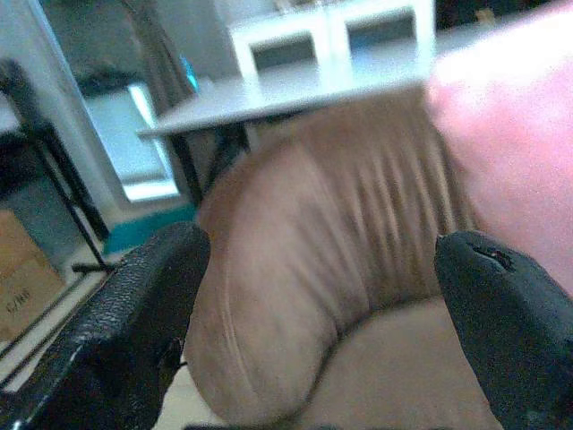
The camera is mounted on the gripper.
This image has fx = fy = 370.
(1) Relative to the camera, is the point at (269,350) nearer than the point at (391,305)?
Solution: Yes.
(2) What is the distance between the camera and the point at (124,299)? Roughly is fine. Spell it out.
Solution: Six centimetres.
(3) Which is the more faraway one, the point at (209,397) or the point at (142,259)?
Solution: The point at (209,397).
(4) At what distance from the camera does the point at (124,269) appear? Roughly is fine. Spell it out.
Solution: Seven centimetres.
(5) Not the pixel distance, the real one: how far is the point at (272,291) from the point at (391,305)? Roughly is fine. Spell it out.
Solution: Twenty-six centimetres.
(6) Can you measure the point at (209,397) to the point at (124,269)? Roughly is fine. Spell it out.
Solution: Fifty-one centimetres.
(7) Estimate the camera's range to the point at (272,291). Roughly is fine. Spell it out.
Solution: Fifty-five centimetres.
